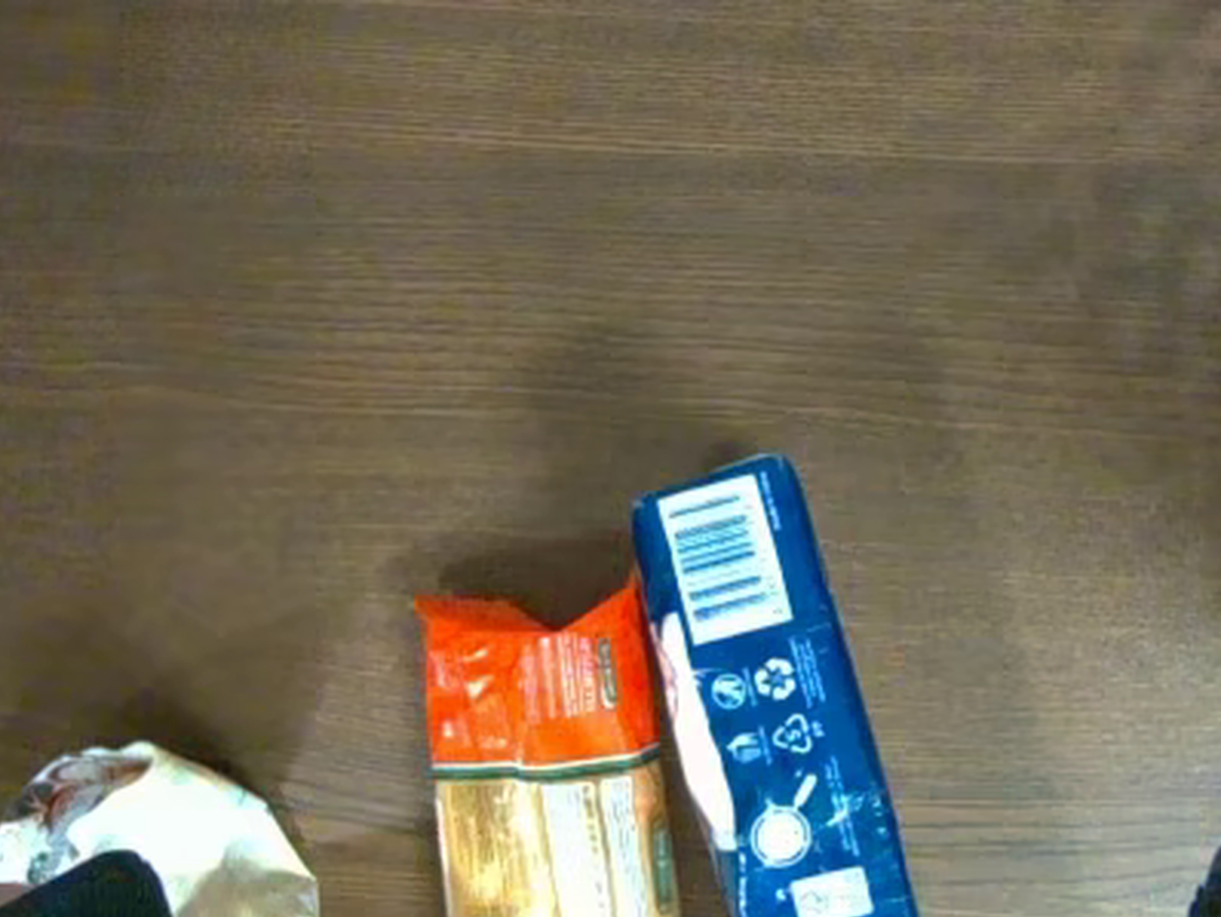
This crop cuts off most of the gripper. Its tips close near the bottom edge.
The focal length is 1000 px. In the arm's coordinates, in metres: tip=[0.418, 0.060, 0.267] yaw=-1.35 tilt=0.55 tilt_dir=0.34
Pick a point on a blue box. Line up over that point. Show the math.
Blue box: pixel (765, 709)
Where the gripper would land: (755, 729)
Offset right in the picture ≈ 0.003 m
Offset up in the picture ≈ 0.006 m
Picture right, in the arm's axes = (cos(yaw), sin(yaw)) = (cos(-1.35), sin(-1.35)) = (0.219, -0.976)
Picture up, in the arm's axes = (-sin(yaw), cos(yaw)) = (0.976, 0.219)
Move = offset right × picture right + offset up × picture up = 0.003 × (0.219, -0.976) + 0.006 × (0.976, 0.219) = (0.007, -0.002) m
Goal = tip + move = (0.418, 0.060) + (0.007, -0.002) = (0.425, 0.058) m
Distance to move = √(0.007² + (-0.002)²) = 0.007 m
Lined up to begin with (within 0.02 m)? 0.007 < 0.02, so yes
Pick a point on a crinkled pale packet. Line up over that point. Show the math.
Crinkled pale packet: pixel (133, 798)
Where the gripper would land: (755, 729)
Offset right in the picture ≈ -0.209 m
Offset up in the picture ≈ -0.028 m
Picture right, in the arm's axes = (cos(yaw), sin(yaw)) = (cos(-1.35), sin(-1.35)) = (0.219, -0.976)
Picture up, in the arm's axes = (-sin(yaw), cos(yaw)) = (0.976, 0.219)
Move = offset right × picture right + offset up × picture up = -0.209 × (0.219, -0.976) + (-0.028) × (0.976, 0.219) = (-0.073, 0.198) m
Goal = tip + move = (0.418, 0.060) + (-0.073, 0.198) = (0.345, 0.258) m
Distance to move = √((-0.073)² + 0.198²) = 0.211 m
Lined up to begin with (within 0.02 m)? 0.211 ≥ 0.02, so no
